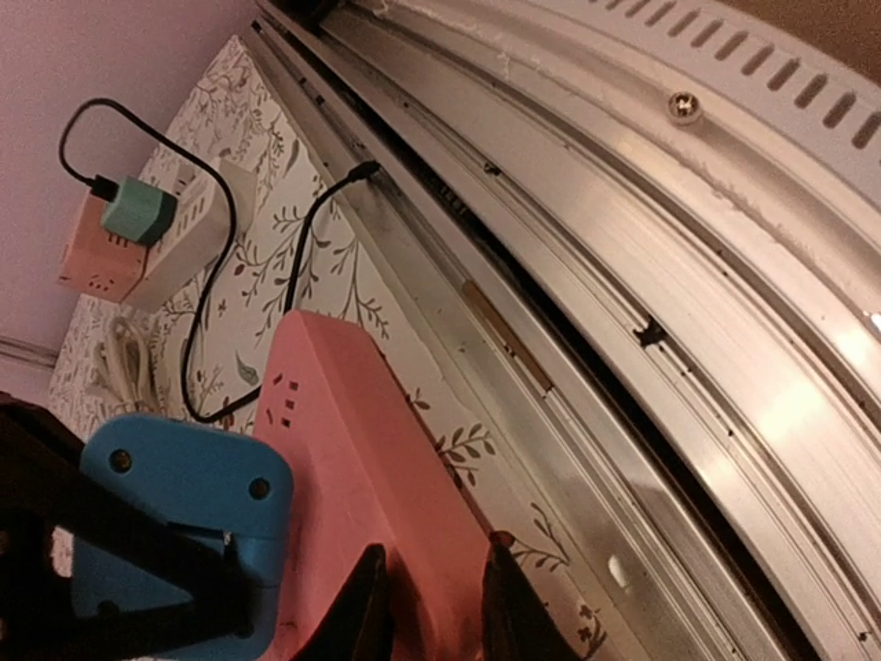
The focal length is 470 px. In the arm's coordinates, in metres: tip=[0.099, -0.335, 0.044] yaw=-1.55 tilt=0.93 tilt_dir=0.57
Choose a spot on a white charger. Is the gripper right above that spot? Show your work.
White charger: pixel (194, 241)
Where the gripper would land: (437, 566)
Offset right in the picture ≈ -0.206 m
Offset up in the picture ≈ 0.156 m
Picture right, in the arm's axes = (cos(yaw), sin(yaw)) = (cos(-1.55), sin(-1.55)) = (0.021, -1.000)
Picture up, in the arm's axes = (-sin(yaw), cos(yaw)) = (1.000, 0.021)
Move = offset right × picture right + offset up × picture up = -0.206 × (0.021, -1.000) + 0.156 × (1.000, 0.021) = (0.152, 0.209) m
Goal = tip + move = (0.099, -0.335) + (0.152, 0.209) = (0.251, -0.126) m
Distance to move = √(0.152² + 0.209²) = 0.258 m
Lined up (within 0.02 m)? 0.258 ≥ 0.02, so no
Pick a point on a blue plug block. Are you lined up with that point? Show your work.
Blue plug block: pixel (139, 216)
Where the gripper would land: (437, 566)
Offset right in the picture ≈ -0.239 m
Offset up in the picture ≈ 0.174 m
Picture right, in the arm's axes = (cos(yaw), sin(yaw)) = (cos(-1.55), sin(-1.55)) = (0.021, -1.000)
Picture up, in the arm's axes = (-sin(yaw), cos(yaw)) = (1.000, 0.021)
Move = offset right × picture right + offset up × picture up = -0.239 × (0.021, -1.000) + 0.174 × (1.000, 0.021) = (0.169, 0.243) m
Goal = tip + move = (0.099, -0.335) + (0.169, 0.243) = (0.268, -0.092) m
Distance to move = √(0.169² + 0.243²) = 0.296 m
Lined up (within 0.02 m)? 0.296 ≥ 0.02, so no
